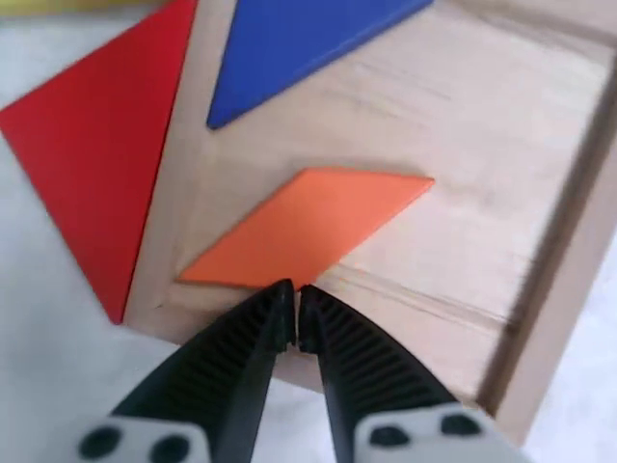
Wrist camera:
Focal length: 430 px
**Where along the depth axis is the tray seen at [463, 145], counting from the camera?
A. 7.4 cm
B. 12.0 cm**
B

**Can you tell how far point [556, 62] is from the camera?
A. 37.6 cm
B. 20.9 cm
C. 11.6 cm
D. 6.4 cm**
C

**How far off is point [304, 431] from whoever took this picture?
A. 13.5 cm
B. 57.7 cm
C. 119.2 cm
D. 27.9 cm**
A

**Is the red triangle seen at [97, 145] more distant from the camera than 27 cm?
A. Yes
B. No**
B

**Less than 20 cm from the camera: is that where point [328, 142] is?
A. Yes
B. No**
A

